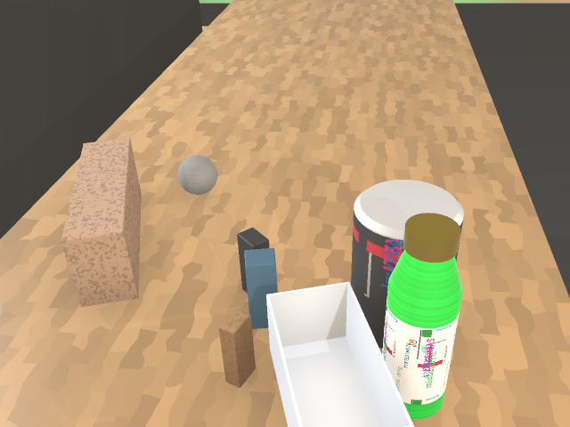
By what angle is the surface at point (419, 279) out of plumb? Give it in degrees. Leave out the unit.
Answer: 17
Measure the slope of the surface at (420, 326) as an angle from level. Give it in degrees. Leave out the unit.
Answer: 89
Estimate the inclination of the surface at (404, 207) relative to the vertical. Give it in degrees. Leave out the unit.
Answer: 90
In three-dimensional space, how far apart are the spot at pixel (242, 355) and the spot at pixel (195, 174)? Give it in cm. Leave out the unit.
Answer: 25.6
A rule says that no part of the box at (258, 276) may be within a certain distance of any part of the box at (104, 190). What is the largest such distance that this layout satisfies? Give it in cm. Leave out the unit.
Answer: 9.8
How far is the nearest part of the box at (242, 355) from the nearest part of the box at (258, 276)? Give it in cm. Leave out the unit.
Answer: 3.4
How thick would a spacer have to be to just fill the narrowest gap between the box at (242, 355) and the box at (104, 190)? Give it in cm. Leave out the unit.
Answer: 11.9
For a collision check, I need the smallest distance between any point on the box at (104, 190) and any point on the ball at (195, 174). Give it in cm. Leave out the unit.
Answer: 4.2
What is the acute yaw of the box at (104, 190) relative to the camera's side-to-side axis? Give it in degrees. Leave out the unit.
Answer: 79
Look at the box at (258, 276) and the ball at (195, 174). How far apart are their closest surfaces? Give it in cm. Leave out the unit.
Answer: 18.5
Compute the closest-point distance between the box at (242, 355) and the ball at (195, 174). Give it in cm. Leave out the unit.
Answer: 23.5
